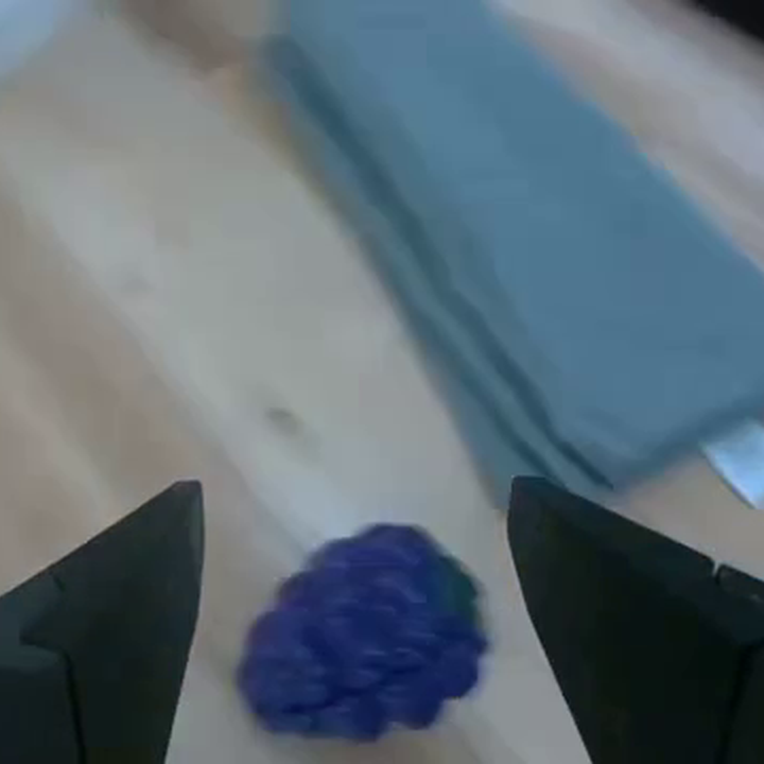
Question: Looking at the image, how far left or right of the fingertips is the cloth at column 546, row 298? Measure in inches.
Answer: 2.9 right

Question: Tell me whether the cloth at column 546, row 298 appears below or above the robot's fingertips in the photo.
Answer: above

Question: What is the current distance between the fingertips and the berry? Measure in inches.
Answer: 2.4

